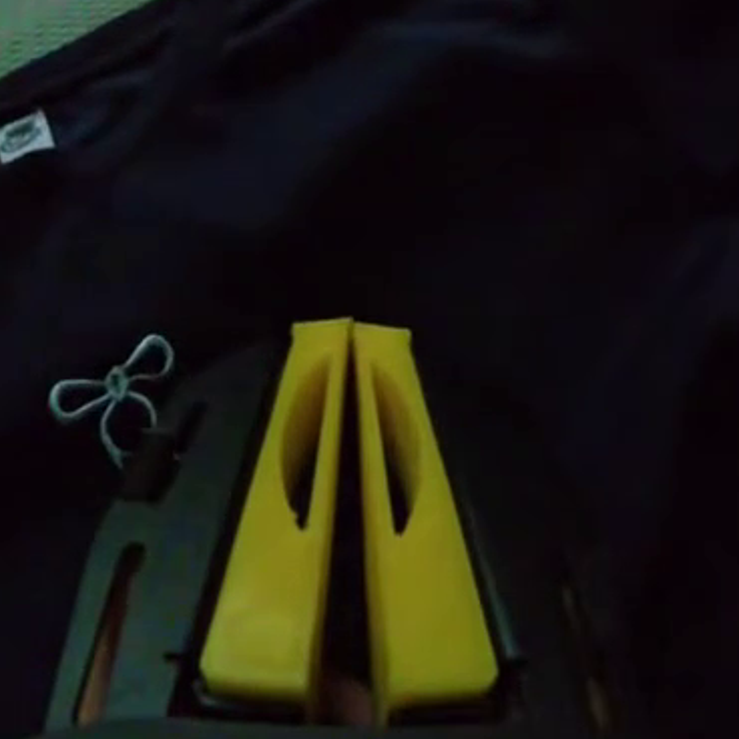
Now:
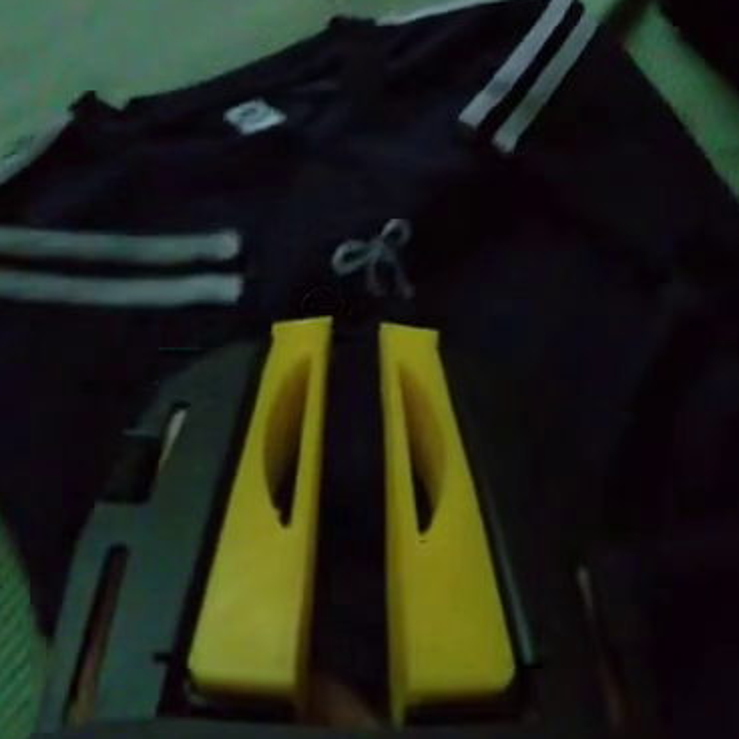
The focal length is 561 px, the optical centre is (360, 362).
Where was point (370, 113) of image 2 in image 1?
[176, 123]
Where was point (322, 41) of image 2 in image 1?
[151, 12]
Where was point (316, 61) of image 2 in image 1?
[131, 44]
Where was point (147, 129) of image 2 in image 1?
out of view
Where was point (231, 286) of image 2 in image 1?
out of view
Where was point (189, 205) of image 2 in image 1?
out of view
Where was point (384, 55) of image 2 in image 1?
[221, 27]
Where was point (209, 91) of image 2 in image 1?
out of view
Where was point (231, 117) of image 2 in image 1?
out of view
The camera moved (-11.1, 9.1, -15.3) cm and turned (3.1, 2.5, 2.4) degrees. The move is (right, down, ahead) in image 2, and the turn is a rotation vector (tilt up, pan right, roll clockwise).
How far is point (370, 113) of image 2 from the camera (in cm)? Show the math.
Same point in image 1: (176, 123)
Lens distortion: too large to triangulate
Estimated depth: about 40.1 cm
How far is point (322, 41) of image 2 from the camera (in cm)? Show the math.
Same point in image 1: (151, 12)
Lens distortion: too large to triangulate
Estimated depth: about 43.7 cm
